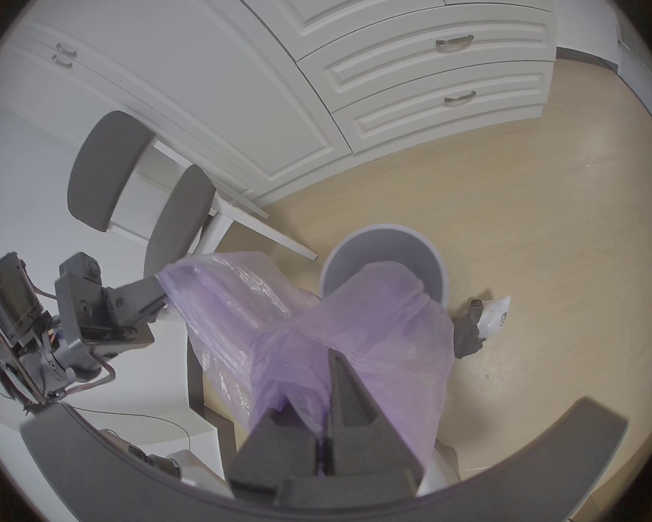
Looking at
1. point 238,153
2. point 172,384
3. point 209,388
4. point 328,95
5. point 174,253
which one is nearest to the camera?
point 174,253

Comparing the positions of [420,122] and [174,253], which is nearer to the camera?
[174,253]

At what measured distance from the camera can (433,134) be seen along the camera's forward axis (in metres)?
0.543

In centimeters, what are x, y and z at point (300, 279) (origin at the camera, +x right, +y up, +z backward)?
(-9.2, -6.9, -69.4)

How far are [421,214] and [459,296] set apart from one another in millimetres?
261

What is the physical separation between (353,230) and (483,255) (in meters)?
0.405

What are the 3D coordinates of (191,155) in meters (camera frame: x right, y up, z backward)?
(-0.492, 0.382, -0.540)

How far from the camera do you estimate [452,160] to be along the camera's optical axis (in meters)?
0.522

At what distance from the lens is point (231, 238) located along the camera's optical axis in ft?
3.298

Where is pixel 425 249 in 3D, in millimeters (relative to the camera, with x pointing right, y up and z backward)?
(170, 18, -302)

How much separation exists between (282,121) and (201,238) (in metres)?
0.418

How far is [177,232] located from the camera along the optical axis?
1.123ft

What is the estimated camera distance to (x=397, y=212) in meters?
0.582

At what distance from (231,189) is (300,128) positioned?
37.4 cm

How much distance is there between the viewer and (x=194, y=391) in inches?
30.96

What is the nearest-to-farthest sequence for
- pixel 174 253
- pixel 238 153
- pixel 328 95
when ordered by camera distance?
pixel 174 253
pixel 328 95
pixel 238 153

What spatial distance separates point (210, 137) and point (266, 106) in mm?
222

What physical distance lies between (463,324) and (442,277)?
7.11 inches

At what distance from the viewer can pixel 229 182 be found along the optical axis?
2.324 ft

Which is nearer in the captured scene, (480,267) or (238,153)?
(480,267)

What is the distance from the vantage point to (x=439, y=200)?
1.705ft

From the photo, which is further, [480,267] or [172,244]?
[480,267]

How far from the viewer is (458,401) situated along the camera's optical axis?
0.359 metres
